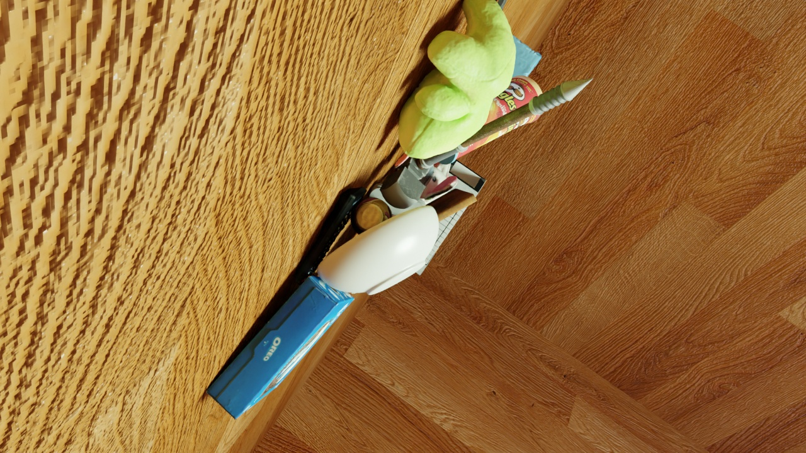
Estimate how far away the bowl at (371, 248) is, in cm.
76.7
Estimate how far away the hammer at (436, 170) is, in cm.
75.1
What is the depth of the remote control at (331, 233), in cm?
73.4
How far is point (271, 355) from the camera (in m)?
0.806
